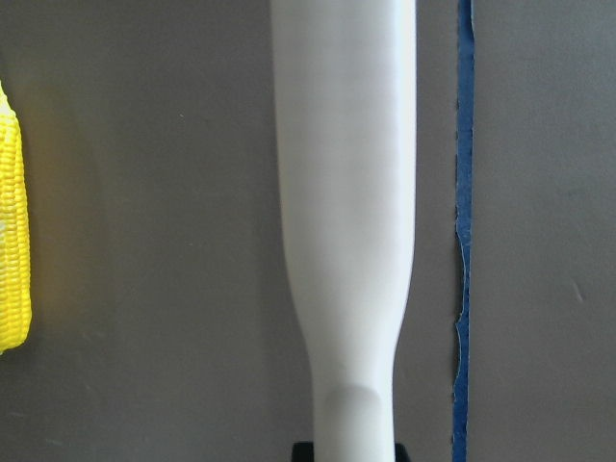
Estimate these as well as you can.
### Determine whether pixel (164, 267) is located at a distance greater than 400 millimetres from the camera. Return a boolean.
false

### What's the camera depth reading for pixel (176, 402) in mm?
Measured from the camera, pixel (176, 402) is 327 millimetres away.

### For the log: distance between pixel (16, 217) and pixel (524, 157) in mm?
The segment joining pixel (16, 217) and pixel (524, 157) has a length of 324 millimetres.

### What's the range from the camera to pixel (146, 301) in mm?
From where the picture was taken, pixel (146, 301) is about 314 millimetres away.

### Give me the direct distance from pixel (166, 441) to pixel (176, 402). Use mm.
Going straight from pixel (166, 441) to pixel (176, 402) covers 34 millimetres.

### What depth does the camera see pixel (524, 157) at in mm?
Pixel (524, 157) is at a depth of 284 millimetres.

